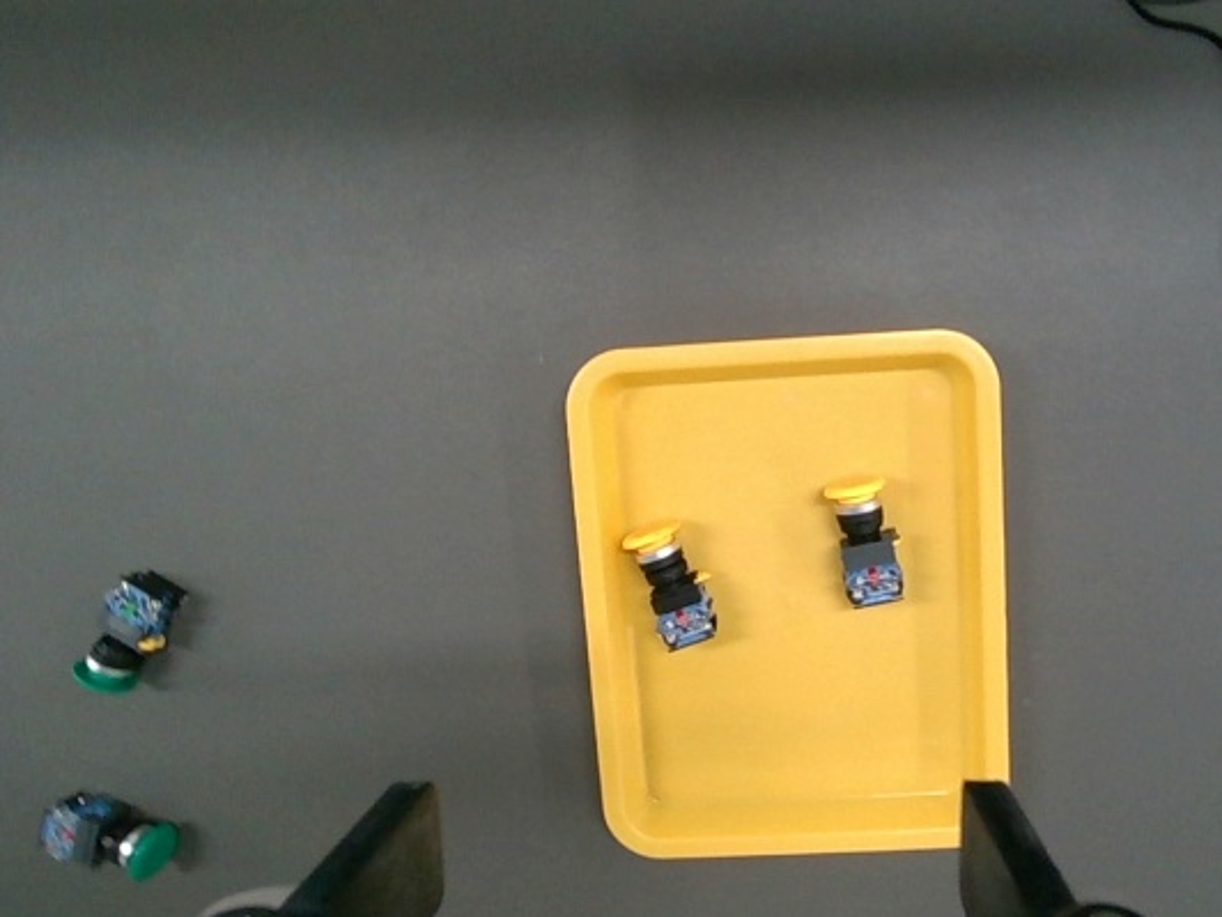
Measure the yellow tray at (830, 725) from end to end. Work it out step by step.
Physical size ≈ 33.3 cm
Endpoints: (780, 341), (802, 851)
Size in pixels = √((802 − 780)² + (851 − 341)²) = 510 px
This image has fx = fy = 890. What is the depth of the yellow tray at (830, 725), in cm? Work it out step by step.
Distance = focal length × physical size / size in pixels = 890 × 33.3 / 510 = 58.1 cm
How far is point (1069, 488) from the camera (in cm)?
57.1
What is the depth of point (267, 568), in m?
0.61
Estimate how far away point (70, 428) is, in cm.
60.4
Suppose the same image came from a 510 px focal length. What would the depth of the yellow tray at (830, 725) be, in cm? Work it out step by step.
Distance = focal length × physical size / size in pixels = 510 × 33.3 / 510 = 33.3 cm
